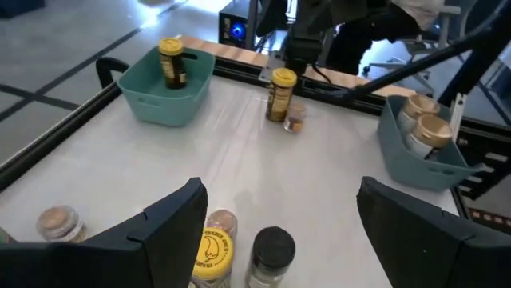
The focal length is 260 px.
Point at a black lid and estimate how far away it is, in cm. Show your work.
Pixel: (274, 245)
Edges: (268, 271), (279, 227)
Size in the image = √((279 - 268)² + (271 - 227)²) = 45 px
Physical size ≈ 4.8 cm
Distance from the camera = focal length × physical size / size in the image = 260 × 4.8 / 45 = 27.7 cm
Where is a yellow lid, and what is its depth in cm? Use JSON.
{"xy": [214, 248], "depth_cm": 25.4}
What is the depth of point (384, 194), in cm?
8.6
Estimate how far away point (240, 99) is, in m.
0.626
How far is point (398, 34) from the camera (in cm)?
233.7
